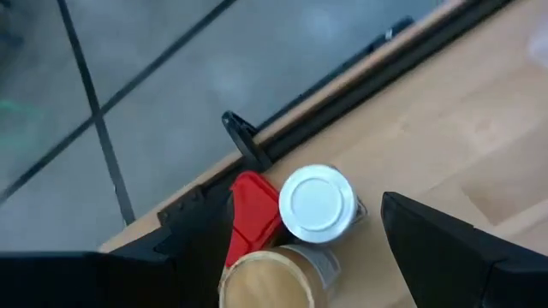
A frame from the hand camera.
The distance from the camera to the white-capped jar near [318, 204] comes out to 0.16 m.
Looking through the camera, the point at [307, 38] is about 1.23 m away.
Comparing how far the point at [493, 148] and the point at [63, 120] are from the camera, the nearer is the point at [493, 148].
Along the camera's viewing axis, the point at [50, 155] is 1.73 m out.
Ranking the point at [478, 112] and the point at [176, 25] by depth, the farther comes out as the point at [176, 25].
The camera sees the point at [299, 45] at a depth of 1.24 m.
